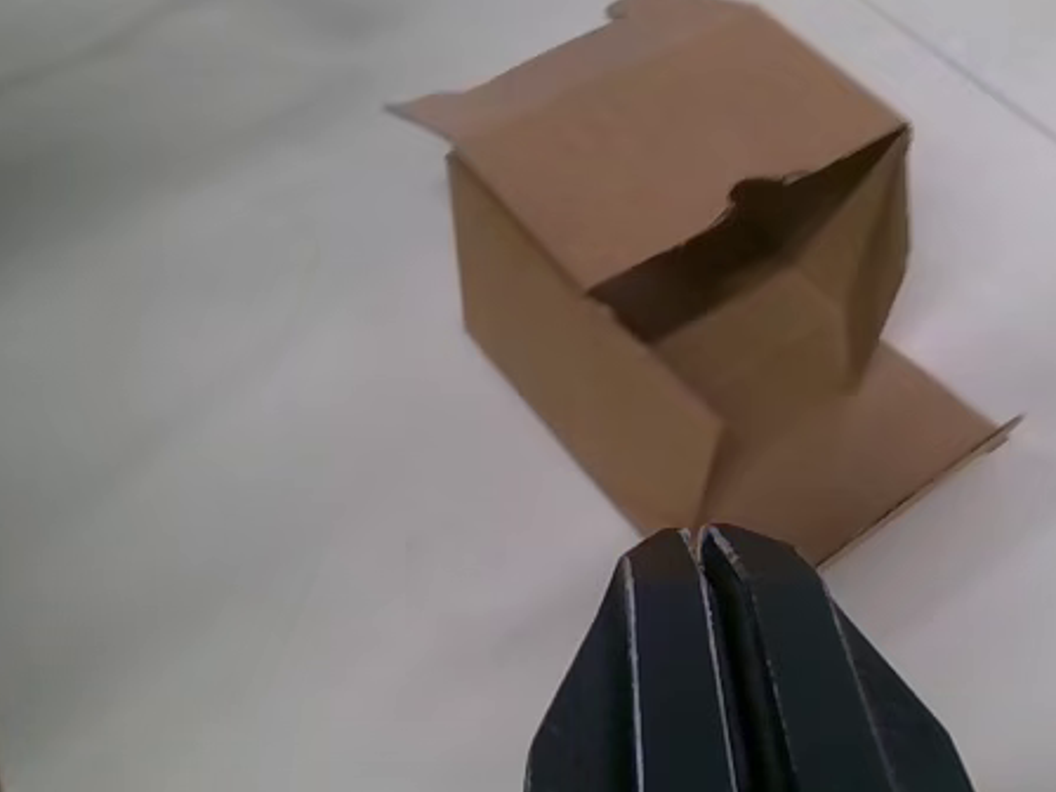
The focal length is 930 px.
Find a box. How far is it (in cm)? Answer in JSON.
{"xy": [682, 203], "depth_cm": 21.4}
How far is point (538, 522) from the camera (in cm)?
25.3
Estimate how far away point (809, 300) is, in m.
0.285
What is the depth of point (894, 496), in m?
0.247
